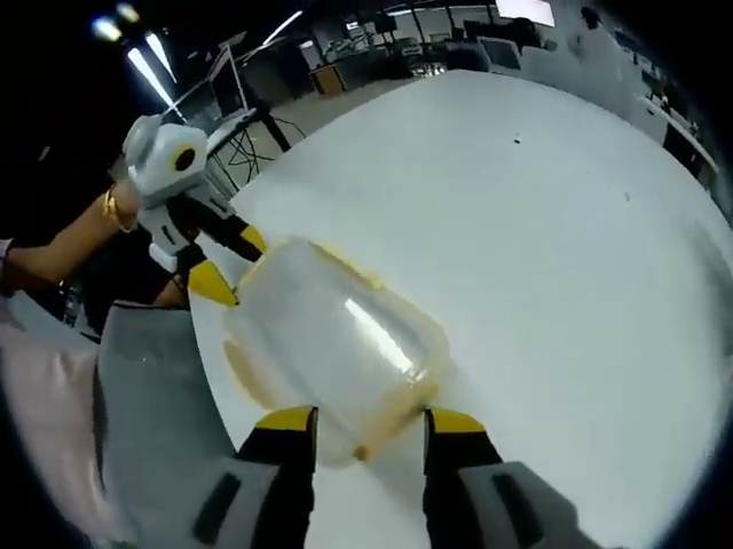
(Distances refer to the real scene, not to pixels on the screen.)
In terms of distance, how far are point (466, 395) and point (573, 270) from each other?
163 mm

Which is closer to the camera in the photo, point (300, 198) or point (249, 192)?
point (300, 198)

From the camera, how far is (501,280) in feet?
0.655

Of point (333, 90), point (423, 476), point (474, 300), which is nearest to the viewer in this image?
point (423, 476)

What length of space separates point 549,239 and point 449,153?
0.206m

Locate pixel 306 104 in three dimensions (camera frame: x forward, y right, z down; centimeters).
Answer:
(351.0, -119.6, -364.4)

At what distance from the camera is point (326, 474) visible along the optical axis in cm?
16.7

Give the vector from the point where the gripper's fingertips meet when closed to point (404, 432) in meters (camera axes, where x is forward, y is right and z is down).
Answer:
(0.039, 0.018, 0.057)

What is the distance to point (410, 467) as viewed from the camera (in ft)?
0.496

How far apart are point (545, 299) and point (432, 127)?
381 millimetres

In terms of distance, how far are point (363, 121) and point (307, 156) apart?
0.167 meters

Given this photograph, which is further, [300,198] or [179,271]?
[300,198]

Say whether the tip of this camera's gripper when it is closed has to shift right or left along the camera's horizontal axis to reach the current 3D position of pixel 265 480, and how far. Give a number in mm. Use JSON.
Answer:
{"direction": "left", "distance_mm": 38}

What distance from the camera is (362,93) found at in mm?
2837

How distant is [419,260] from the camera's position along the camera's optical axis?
0.785 ft

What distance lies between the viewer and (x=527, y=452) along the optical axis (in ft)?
0.408

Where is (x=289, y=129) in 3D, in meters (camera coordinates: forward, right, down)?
(2.809, -1.157, -2.386)

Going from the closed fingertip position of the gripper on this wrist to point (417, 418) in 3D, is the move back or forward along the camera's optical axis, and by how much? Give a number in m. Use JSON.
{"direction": "forward", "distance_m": 0.042}

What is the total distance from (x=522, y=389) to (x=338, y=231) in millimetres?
268

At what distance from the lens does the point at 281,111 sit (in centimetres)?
393.0

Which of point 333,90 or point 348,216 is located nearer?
point 348,216

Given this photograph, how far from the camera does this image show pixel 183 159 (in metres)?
0.142

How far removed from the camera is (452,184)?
0.277 metres

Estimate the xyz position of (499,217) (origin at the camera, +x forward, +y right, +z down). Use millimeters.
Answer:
(231, 147, -83)

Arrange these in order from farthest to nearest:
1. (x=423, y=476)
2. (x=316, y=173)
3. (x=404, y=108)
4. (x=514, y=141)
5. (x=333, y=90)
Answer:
(x=333, y=90)
(x=404, y=108)
(x=316, y=173)
(x=514, y=141)
(x=423, y=476)

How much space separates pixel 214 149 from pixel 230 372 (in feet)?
1.903

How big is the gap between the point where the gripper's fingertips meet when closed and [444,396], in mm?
72
